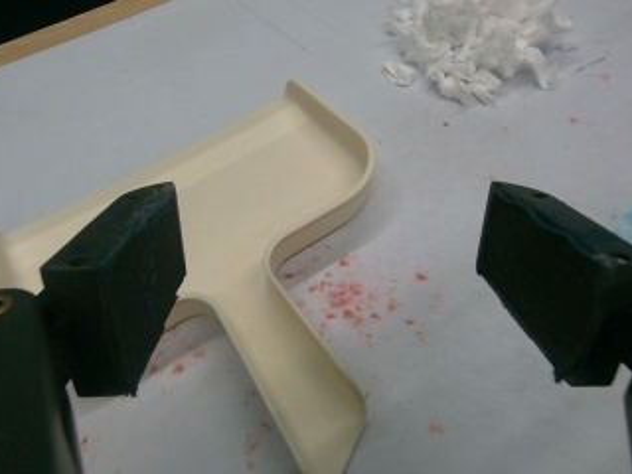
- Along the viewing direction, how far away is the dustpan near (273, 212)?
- Roughly 20.5 cm from the viewpoint.
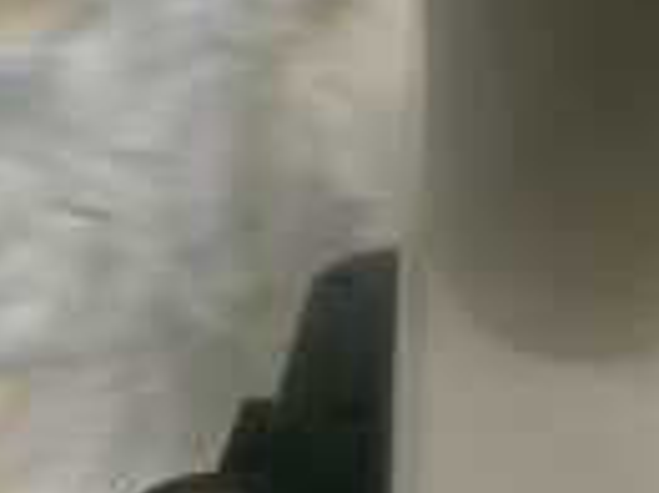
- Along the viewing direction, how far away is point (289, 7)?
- Roughly 21.3 cm from the viewpoint.
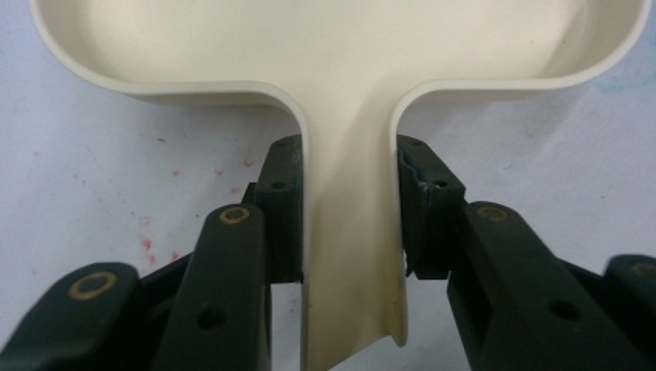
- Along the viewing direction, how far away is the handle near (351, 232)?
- Roughly 9.7 cm from the viewpoint.
